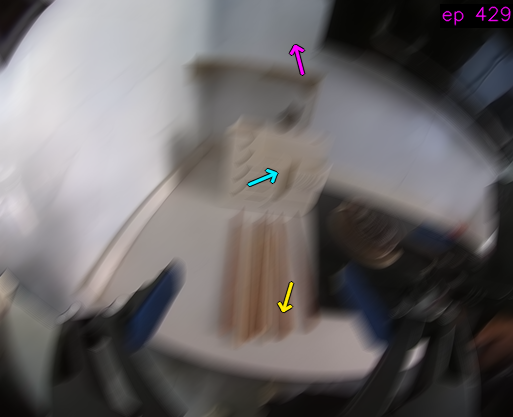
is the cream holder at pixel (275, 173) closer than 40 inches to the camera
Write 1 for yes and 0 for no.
1
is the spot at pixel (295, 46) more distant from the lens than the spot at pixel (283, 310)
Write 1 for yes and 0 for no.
1
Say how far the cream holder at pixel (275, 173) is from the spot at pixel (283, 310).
10.0 inches
